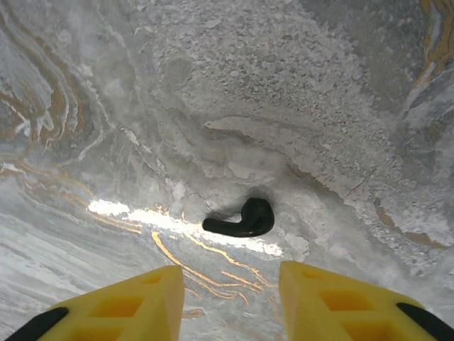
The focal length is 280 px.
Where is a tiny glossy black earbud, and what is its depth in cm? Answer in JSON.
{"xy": [257, 216], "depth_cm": 12.2}
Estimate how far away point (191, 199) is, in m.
0.129
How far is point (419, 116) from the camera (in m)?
0.108
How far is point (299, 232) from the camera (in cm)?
12.8
